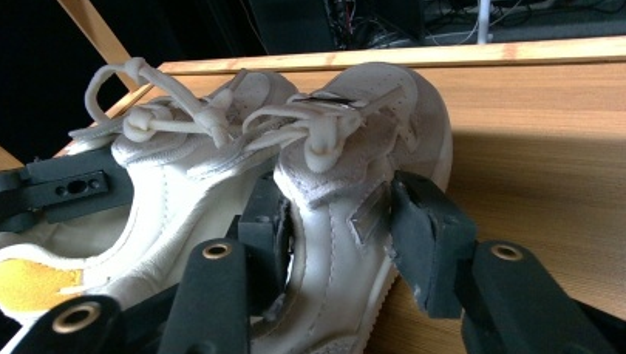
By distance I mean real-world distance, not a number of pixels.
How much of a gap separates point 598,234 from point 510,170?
0.042 metres

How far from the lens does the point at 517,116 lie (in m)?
0.177

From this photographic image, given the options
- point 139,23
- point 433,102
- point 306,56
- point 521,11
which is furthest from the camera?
point 521,11

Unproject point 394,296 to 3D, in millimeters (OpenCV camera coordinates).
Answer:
(31, 46, 129)

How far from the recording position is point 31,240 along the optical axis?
0.379ft

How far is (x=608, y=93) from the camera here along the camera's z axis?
0.170 meters

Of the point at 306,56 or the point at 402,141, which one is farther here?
the point at 306,56

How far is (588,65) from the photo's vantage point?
0.187 m

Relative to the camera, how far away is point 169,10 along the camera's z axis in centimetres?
126.6

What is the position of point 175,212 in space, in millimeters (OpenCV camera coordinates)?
(-40, 10, 97)

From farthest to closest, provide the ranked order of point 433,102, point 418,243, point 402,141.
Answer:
point 433,102 → point 402,141 → point 418,243

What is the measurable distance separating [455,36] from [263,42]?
102.7 cm

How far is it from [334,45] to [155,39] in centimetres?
87.0

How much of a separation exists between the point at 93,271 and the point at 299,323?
0.078 meters

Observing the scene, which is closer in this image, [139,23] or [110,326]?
[110,326]

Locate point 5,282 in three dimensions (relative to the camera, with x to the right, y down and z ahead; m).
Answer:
(-0.100, 0.034, 0.108)

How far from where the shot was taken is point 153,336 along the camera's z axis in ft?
0.203

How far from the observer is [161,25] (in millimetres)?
1265

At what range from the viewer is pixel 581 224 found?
12.9 centimetres

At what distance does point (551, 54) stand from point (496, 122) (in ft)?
0.207

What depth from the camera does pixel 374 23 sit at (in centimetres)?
194.0

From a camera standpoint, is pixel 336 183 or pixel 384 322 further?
pixel 384 322

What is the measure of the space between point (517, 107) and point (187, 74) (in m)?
0.295
